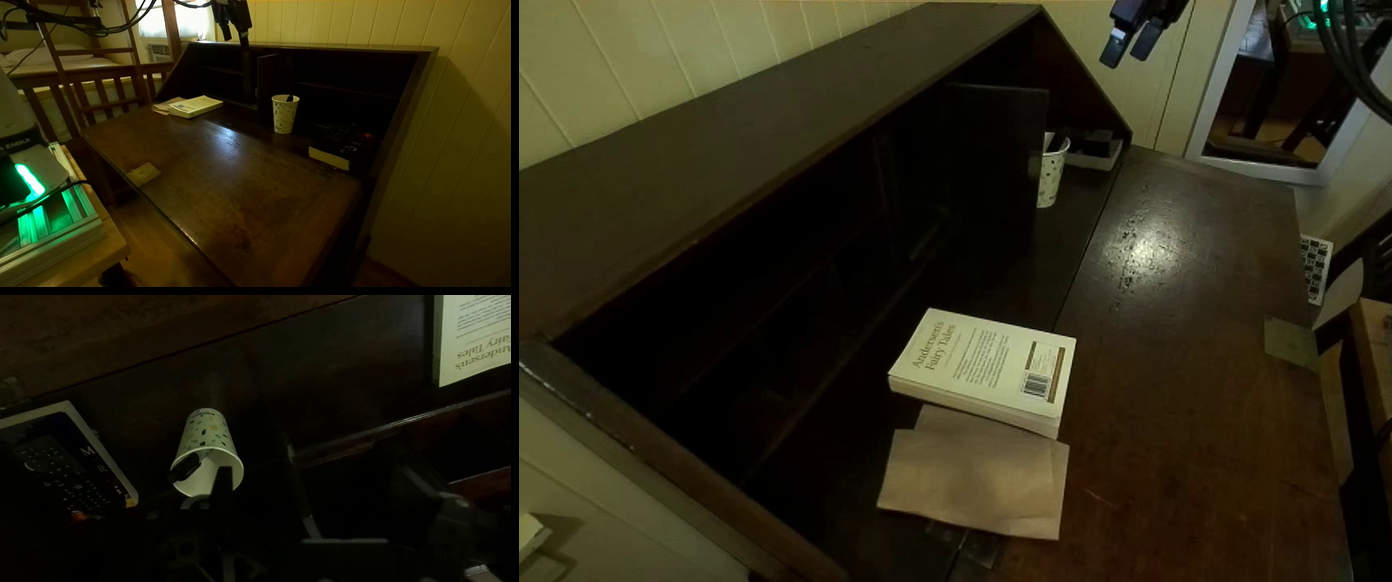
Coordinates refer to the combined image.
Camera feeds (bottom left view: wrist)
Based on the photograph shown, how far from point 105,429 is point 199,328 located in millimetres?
202

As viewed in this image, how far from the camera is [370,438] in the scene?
1.654ft

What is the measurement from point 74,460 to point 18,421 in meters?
0.08

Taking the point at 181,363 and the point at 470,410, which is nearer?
the point at 181,363

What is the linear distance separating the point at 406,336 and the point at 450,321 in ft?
0.17

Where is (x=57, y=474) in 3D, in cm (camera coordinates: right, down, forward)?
(-27.1, 4.6, 39.7)

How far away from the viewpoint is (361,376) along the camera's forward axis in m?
0.43

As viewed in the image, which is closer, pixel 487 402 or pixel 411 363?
pixel 411 363

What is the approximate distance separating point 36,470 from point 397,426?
54.6 centimetres

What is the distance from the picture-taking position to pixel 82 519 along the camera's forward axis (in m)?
0.47

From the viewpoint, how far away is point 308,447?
1.640 feet

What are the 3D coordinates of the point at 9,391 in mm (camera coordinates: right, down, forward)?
(-313, -61, 369)

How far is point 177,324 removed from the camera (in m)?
0.35

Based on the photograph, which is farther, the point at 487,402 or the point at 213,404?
the point at 487,402

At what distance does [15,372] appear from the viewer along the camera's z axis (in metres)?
0.36

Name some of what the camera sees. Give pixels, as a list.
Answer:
- door (296, 483)

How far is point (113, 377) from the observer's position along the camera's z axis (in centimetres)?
37.7

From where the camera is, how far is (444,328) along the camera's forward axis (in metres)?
0.38
